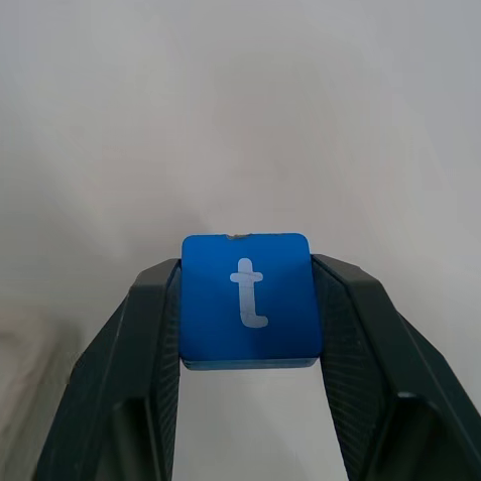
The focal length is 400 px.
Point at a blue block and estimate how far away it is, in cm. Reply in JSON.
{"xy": [249, 309], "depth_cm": 9.1}
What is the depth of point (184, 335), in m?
0.09
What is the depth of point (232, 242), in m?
0.10
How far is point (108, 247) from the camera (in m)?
0.15
